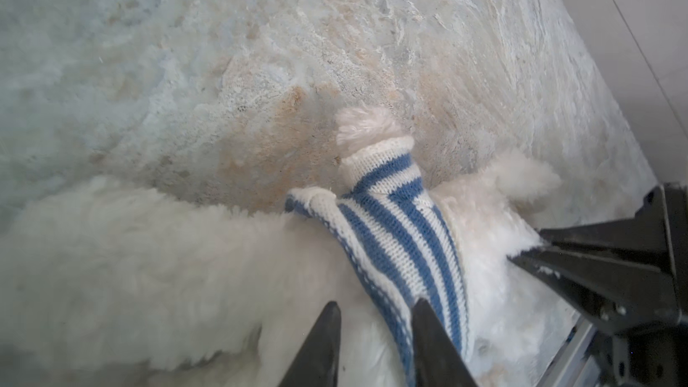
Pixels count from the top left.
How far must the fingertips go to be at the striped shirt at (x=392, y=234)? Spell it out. five centimetres
